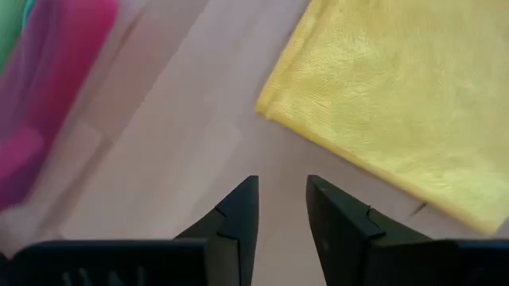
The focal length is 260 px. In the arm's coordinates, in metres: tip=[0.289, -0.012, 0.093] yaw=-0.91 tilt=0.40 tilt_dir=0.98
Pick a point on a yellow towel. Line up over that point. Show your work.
Yellow towel: pixel (387, 84)
Where the gripper would land: (286, 172)
Error right in the picture ≈ 0.078 m
Error up in the picture ≈ 0.068 m
Picture right, in the arm's axes = (cos(yaw), sin(yaw)) = (cos(-0.91), sin(-0.91)) = (0.614, -0.790)
Picture up, in the arm's axes = (-sin(yaw), cos(yaw)) = (0.790, 0.614)
Move = error right × picture right + error up × picture up = 0.078 × (0.614, -0.790) + 0.068 × (0.790, 0.614) = (0.102, -0.020) m
New position = tip + move = (0.289, -0.012) + (0.102, -0.020) = (0.391, -0.032) m
Distance to move = √(0.102² + (-0.020)²) = 0.104 m
Already lined up (within 0.02 m)? 0.104 ≥ 0.02, so no
